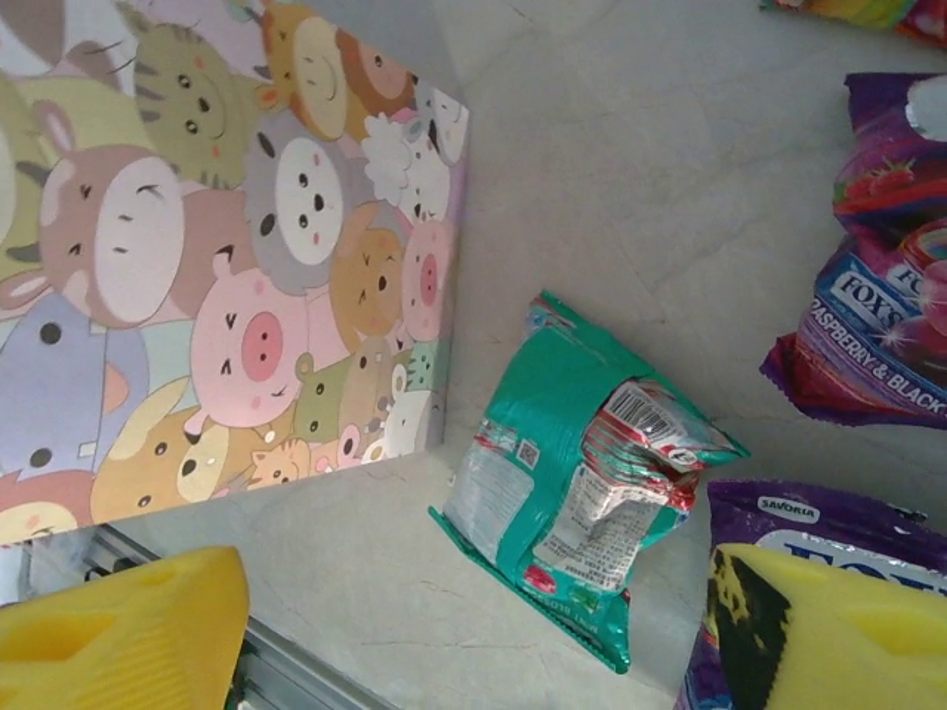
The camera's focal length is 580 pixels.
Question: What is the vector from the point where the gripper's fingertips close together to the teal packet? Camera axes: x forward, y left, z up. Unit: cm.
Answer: (17.3, -5.0, -0.5)

